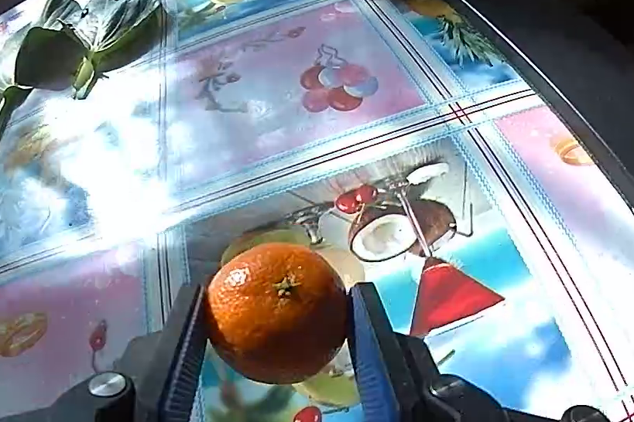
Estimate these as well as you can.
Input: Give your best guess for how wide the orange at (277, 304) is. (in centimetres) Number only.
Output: 3.4
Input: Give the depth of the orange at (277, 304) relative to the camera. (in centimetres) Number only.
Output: 10.7
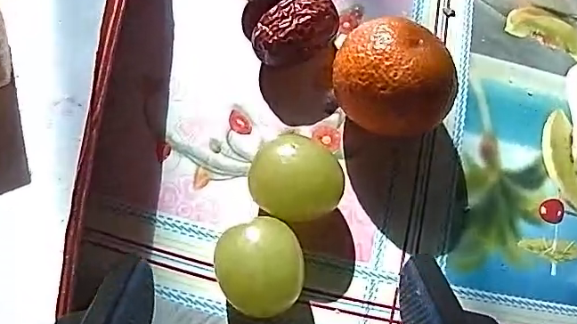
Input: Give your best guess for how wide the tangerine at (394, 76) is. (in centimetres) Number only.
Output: 3.6
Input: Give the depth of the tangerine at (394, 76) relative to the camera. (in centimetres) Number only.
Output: 14.7
